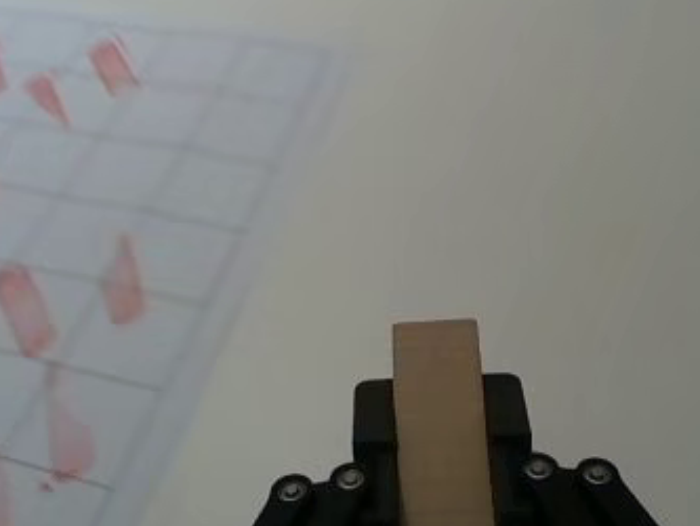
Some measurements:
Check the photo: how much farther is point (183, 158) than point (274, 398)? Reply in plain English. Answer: Roughly 6 centimeters.
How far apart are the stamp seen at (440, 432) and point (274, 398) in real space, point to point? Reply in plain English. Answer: Looks like 12 centimeters.
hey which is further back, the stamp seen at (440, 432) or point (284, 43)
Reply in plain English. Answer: point (284, 43)
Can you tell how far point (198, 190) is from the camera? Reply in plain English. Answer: Estimated at 32 centimeters.
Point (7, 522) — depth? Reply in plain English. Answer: About 26 centimeters from the camera.
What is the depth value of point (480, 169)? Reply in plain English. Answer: 30 centimeters, roughly.
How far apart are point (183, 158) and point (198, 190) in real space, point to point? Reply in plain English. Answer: About 2 centimeters.
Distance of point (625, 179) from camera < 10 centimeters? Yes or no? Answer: no
